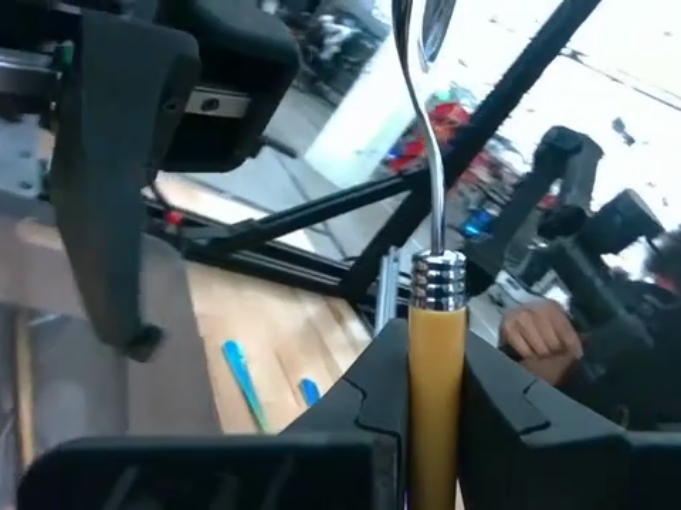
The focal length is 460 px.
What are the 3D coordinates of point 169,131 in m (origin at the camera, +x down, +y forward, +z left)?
(-0.036, 0.139, 0.049)

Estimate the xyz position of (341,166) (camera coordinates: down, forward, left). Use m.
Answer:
(-0.778, 4.067, -0.016)

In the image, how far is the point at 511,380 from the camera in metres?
0.07

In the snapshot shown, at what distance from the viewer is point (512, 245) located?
2.648ft

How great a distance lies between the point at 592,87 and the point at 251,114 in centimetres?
389.9

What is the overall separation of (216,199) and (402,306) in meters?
0.33

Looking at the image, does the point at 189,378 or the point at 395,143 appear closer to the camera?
the point at 189,378

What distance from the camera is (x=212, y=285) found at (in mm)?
497

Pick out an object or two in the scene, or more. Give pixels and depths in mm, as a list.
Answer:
- orange-handled spoon (432, 306): 79 mm

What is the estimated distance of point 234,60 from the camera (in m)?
0.15

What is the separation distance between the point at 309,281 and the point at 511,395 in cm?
55.6

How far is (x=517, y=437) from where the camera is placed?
59mm

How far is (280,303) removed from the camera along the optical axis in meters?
0.55

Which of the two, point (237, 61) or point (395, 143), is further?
point (395, 143)

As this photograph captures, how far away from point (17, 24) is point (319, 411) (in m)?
0.12

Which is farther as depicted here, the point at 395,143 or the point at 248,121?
the point at 395,143

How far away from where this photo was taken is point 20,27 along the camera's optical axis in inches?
4.68

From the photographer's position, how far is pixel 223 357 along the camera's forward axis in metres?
0.42
